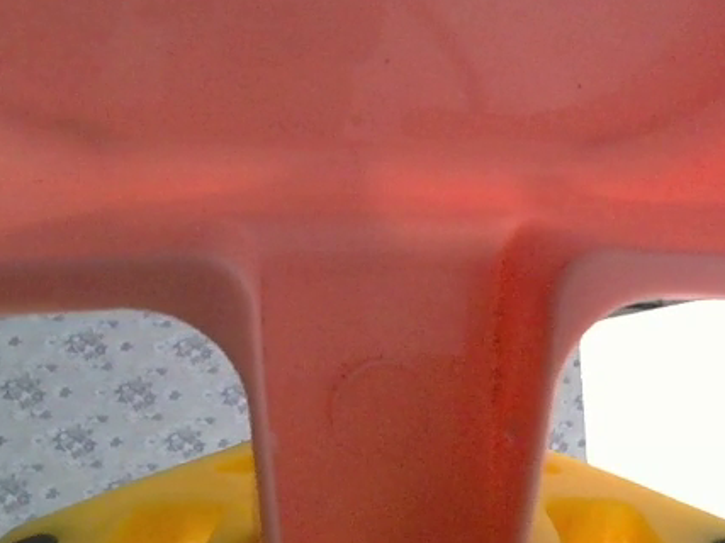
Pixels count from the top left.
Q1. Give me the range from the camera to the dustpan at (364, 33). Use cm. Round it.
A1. The depth is 8 cm.

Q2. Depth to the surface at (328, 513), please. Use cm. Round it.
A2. The depth is 6 cm.

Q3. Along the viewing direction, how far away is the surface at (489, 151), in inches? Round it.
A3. It's 3 in away.

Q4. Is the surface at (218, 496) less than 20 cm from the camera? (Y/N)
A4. Y

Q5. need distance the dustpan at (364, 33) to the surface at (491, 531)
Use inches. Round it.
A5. ~2 in

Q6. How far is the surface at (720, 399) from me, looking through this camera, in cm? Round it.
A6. The surface at (720, 399) sits about 100 cm away.

